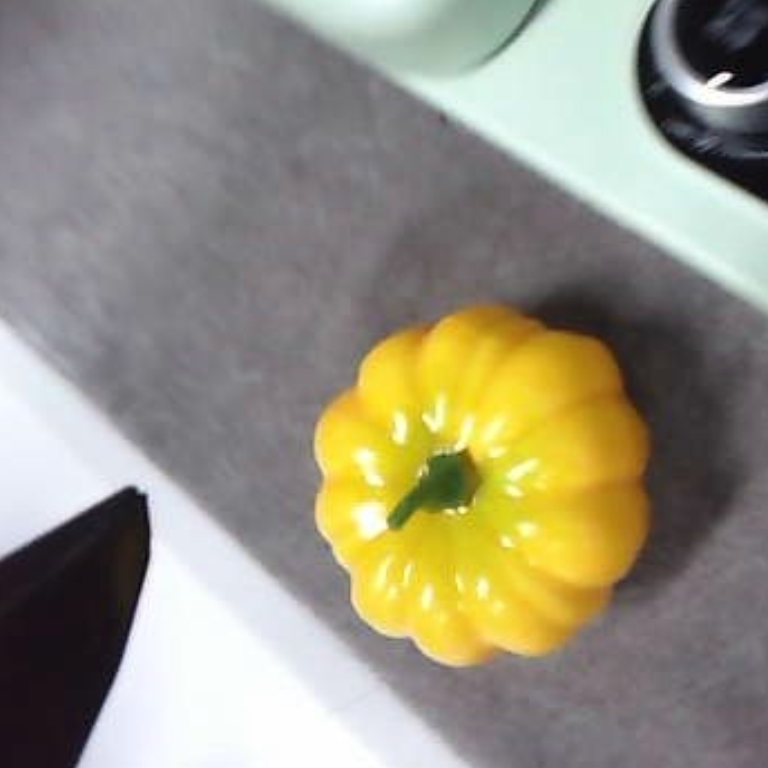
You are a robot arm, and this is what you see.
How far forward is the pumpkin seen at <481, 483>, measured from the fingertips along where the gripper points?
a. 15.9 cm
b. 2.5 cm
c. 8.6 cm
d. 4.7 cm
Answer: c.
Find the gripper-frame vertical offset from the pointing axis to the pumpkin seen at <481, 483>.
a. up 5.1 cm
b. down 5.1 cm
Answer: b.
